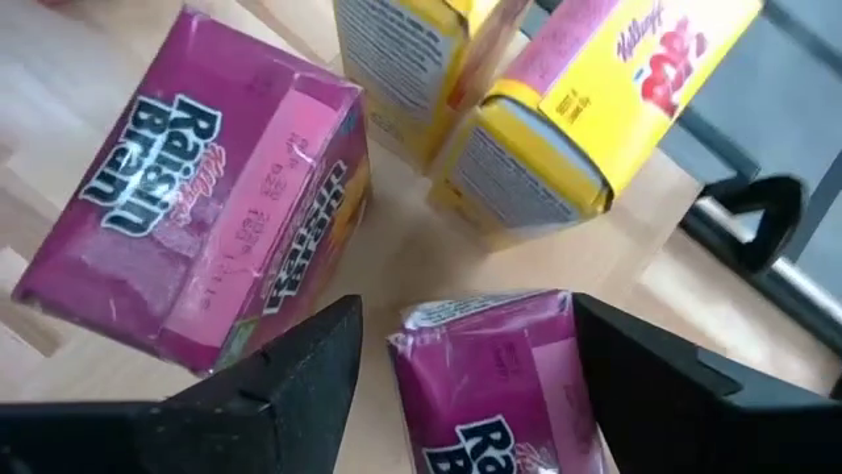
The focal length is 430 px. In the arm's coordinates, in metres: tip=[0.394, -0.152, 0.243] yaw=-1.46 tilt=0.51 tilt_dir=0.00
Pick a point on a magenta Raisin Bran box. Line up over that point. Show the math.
Magenta Raisin Bran box: pixel (483, 349)
Spot straight below the gripper: (470, 310)
Offset right in the picture ≈ -0.002 m
Offset up in the picture ≈ -0.007 m
Picture right, in the arm's axes = (cos(yaw), sin(yaw)) = (cos(-1.46), sin(-1.46)) = (0.111, -0.994)
Picture up, in the arm's axes = (-sin(yaw), cos(yaw)) = (0.994, 0.111)
Move = offset right · picture right + offset up · picture up = -0.002 · (0.111, -0.994) + (-0.007) · (0.994, 0.111) = (-0.007, 0.001) m
New position = tip + move = (0.394, -0.152) + (-0.007, 0.001) = (0.387, -0.151) m
Length of the move = √((-0.007)² + 0.001²) = 0.007 m
Lined up before the move (within 0.02 m)? 0.007 < 0.02, so yes
